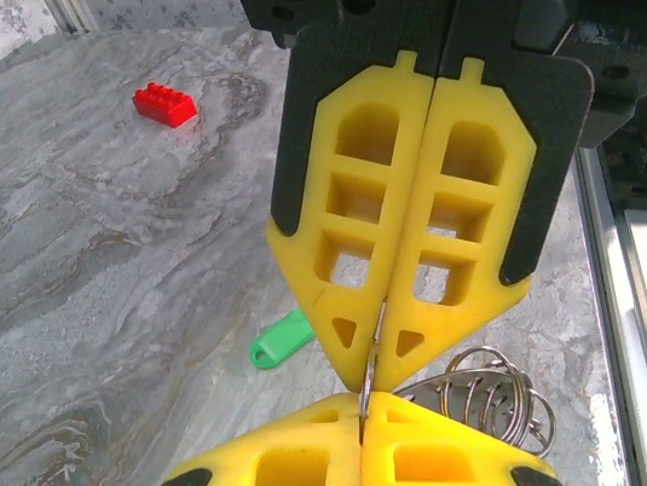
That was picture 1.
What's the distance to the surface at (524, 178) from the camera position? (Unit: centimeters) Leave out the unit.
8.2

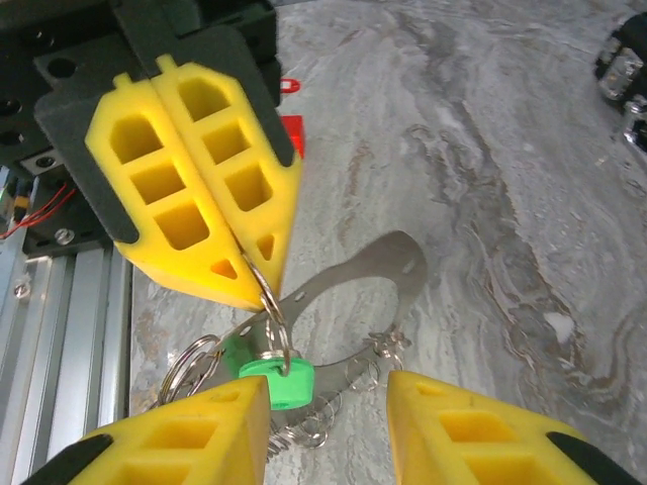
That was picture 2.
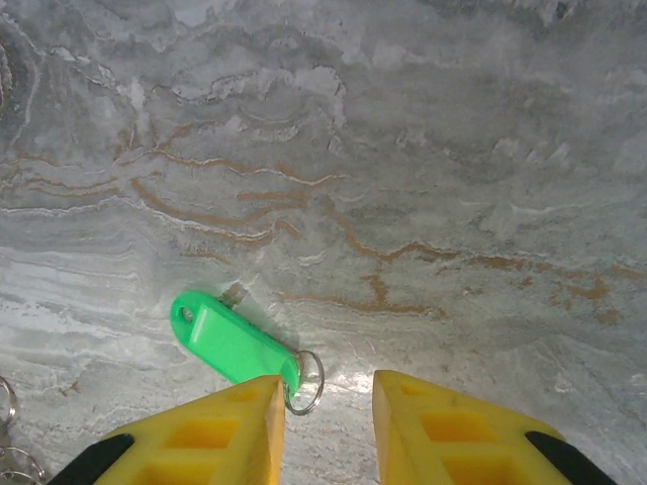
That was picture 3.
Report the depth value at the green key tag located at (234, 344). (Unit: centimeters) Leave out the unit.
11.9

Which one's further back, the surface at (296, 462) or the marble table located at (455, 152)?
surface at (296, 462)

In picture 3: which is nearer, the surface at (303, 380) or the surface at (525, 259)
surface at (525, 259)

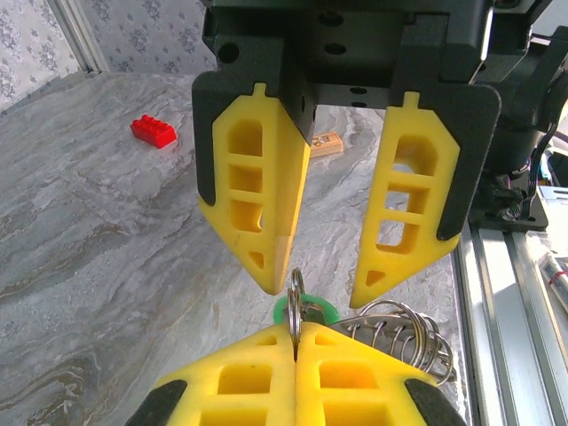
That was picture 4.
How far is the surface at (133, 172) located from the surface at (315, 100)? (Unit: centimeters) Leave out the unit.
37.1

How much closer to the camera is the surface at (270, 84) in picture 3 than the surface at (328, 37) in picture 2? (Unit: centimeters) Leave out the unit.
38.8

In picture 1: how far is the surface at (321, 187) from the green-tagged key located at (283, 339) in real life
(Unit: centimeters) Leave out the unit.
21.2

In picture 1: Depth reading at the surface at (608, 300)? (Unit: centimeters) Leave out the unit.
27.5

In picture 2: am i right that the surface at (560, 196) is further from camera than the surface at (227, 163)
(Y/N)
Y

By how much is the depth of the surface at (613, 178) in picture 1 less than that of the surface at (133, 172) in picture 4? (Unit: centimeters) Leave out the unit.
11.9

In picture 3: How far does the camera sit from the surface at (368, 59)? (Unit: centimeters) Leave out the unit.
10.0

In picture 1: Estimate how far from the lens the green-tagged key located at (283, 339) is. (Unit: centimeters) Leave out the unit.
28.8

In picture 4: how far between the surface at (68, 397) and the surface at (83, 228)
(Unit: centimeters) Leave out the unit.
18.6

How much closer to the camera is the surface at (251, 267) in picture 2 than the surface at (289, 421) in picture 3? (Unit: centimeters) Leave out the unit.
2.4

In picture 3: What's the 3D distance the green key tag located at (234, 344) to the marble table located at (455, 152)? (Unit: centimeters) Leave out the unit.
8.3

